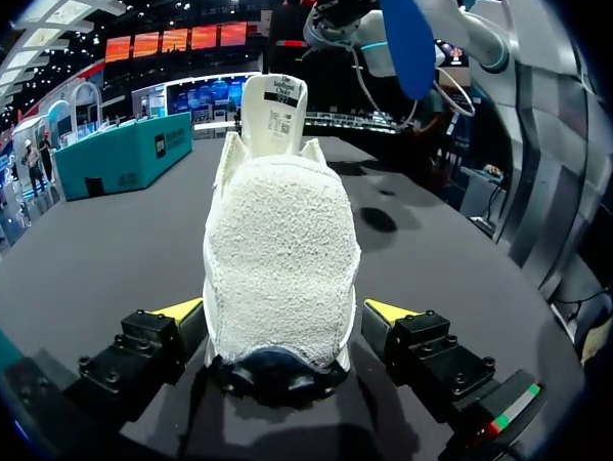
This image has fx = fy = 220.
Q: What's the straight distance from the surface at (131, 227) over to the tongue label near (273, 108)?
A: 25.5cm
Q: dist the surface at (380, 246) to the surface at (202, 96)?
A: 595.5cm
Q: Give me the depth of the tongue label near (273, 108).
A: 16.7cm
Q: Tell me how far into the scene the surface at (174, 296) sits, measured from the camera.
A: 15.7cm
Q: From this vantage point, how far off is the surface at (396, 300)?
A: 17.4cm
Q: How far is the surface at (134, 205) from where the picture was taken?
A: 29.1cm
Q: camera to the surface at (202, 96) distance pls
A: 428.7cm
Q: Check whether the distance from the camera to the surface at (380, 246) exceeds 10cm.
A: yes
